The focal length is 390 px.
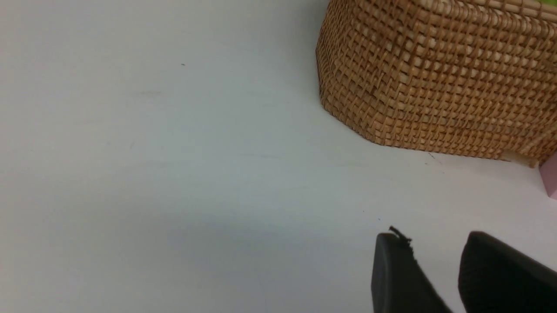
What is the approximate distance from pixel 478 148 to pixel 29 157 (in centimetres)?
32.9

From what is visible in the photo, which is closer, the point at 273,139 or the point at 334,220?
the point at 334,220

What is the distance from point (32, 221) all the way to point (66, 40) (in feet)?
0.599

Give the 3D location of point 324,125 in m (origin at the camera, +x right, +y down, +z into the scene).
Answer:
(0.036, -0.030, 0.325)

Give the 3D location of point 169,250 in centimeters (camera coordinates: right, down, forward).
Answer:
(-6.2, 4.9, 21.9)

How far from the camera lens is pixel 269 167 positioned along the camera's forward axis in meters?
0.279

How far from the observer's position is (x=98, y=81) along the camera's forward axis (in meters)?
0.303

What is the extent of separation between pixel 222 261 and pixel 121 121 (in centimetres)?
13.0

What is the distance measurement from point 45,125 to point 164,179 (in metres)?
0.089

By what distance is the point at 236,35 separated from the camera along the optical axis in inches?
15.56

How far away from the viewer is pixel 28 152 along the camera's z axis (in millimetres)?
244

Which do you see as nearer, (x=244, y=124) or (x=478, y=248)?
(x=478, y=248)

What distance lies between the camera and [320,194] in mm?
272

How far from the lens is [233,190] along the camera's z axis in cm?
25.8

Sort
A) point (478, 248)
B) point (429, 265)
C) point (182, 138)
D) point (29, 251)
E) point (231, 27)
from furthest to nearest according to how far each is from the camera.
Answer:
point (231, 27) → point (182, 138) → point (429, 265) → point (29, 251) → point (478, 248)

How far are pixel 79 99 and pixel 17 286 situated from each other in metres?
0.144

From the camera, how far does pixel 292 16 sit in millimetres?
454

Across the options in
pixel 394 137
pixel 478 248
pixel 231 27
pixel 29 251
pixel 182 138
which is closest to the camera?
pixel 478 248

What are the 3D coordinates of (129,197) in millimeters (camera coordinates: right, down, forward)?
(-91, 22, 237)

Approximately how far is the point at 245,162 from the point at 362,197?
87 mm

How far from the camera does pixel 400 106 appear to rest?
29.5cm

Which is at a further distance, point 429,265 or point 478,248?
point 429,265

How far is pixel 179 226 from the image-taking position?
9.07 inches
